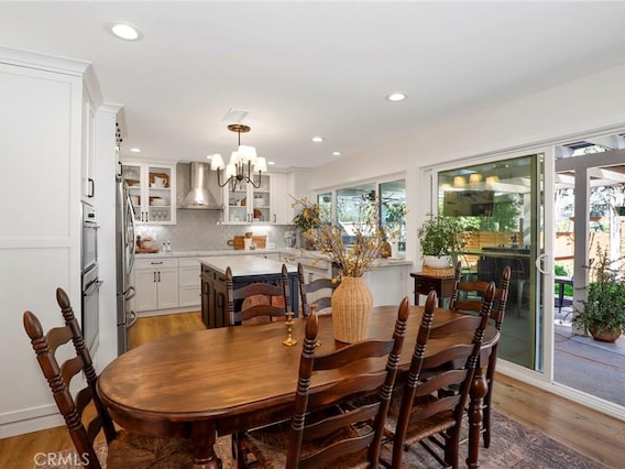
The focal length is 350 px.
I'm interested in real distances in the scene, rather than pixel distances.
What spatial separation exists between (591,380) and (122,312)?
4.20 metres

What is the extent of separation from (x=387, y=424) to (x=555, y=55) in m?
2.48

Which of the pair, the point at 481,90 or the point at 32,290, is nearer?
the point at 32,290

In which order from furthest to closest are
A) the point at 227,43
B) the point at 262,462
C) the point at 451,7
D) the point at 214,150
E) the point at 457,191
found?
1. the point at 214,150
2. the point at 457,191
3. the point at 227,43
4. the point at 451,7
5. the point at 262,462

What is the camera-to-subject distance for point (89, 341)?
2610 millimetres

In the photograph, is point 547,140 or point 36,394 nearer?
point 36,394

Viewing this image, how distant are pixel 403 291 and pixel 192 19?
3.52 meters

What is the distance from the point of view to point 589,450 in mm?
2124

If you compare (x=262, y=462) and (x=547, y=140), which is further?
(x=547, y=140)

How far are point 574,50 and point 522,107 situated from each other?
0.83 metres

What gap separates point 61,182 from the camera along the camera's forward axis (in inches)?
93.8

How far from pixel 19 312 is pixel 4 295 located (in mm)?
133

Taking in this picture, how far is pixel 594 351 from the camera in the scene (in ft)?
12.3

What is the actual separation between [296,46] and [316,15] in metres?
0.35

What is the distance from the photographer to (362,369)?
145 cm

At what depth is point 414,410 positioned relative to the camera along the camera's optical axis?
5.11ft

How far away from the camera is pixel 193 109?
3.30 metres

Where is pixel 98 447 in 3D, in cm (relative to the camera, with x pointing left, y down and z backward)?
(133, 132, -217)

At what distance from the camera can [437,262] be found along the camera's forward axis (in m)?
3.56

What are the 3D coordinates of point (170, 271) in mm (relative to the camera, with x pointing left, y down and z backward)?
(2217, 574, -5446)

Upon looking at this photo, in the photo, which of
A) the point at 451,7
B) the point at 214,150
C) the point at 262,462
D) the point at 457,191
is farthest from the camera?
the point at 214,150

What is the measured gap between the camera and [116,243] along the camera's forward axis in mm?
3147

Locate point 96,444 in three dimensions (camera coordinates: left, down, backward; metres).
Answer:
(1.37, 1.33, -2.22)
